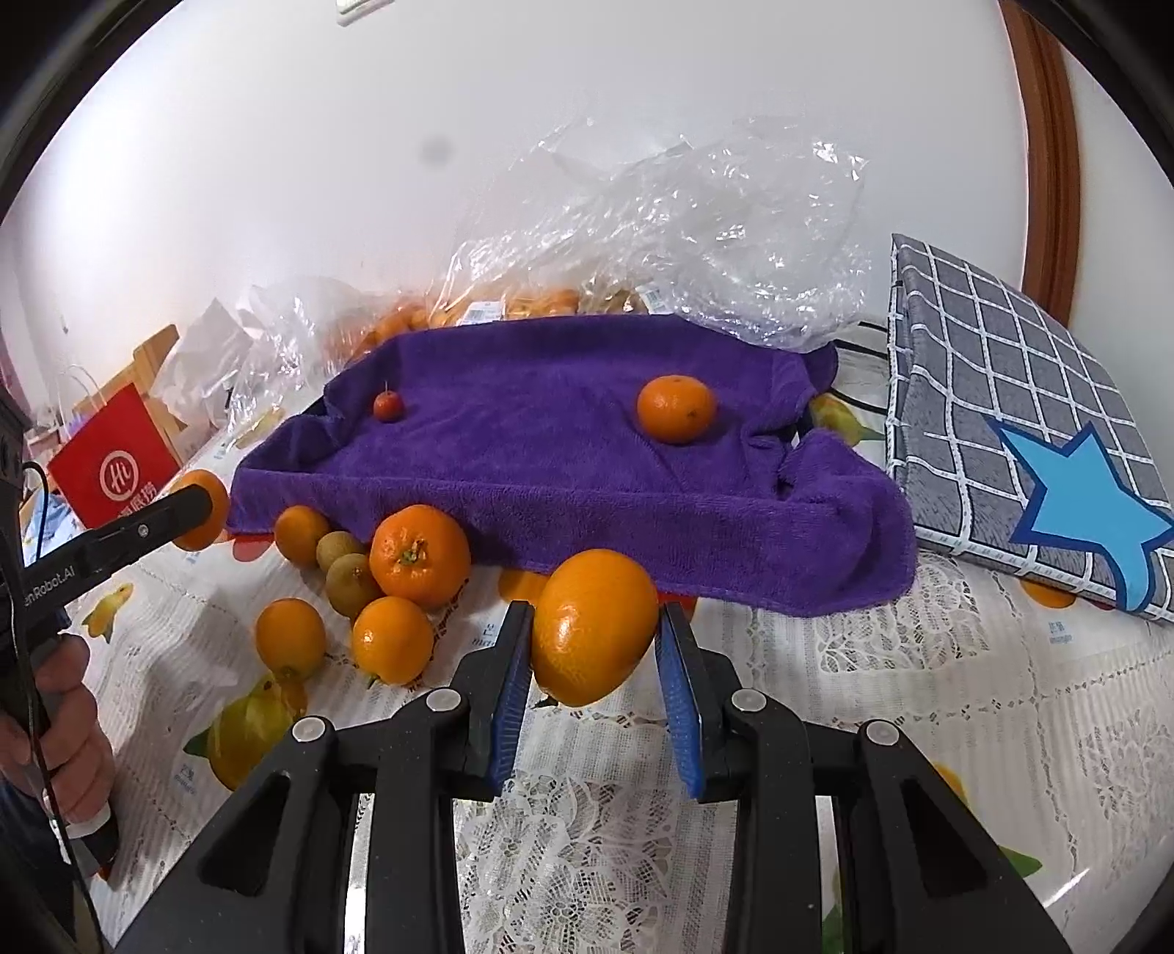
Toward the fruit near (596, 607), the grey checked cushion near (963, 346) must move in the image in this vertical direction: down.
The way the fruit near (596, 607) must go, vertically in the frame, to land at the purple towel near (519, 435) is up.
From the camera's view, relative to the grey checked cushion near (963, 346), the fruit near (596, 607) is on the left.
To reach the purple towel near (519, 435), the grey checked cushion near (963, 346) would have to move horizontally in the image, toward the left.
